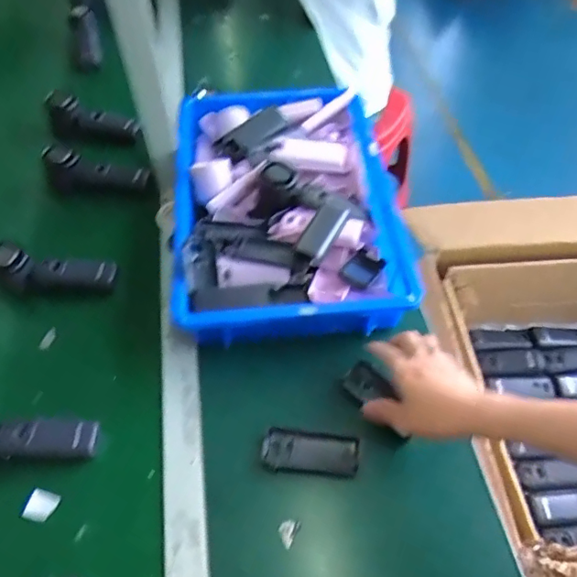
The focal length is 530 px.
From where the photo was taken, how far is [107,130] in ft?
2.848

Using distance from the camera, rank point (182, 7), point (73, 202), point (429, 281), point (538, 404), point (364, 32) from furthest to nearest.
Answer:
point (182, 7)
point (364, 32)
point (73, 202)
point (429, 281)
point (538, 404)

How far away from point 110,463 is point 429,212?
2.201ft

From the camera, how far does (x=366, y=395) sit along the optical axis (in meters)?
0.608

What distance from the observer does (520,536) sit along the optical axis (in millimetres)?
540

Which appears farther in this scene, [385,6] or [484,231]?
[385,6]

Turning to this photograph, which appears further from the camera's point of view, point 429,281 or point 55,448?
point 429,281

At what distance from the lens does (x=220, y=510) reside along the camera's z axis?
885 millimetres

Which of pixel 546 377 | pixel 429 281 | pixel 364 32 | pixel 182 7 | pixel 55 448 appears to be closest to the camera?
pixel 55 448

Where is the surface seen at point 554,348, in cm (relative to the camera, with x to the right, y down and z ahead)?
(42.9, 9.7, 84.9)

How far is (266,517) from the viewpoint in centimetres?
89.4

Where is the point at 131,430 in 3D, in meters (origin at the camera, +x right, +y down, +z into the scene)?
(-0.199, 0.180, 0.667)

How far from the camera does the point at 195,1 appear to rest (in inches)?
51.83

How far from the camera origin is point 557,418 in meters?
0.419

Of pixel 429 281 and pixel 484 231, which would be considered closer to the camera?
pixel 429 281

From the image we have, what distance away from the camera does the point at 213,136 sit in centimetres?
85.0

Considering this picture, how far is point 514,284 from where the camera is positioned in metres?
0.794

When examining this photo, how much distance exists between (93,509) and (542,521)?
56.9 cm

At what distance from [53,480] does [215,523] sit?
354 mm

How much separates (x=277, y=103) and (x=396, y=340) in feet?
1.471

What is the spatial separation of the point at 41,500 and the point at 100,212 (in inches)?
19.14

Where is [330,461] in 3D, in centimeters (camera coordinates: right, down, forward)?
(4.4, 18.4, 56.1)

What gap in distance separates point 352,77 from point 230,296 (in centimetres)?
79.3
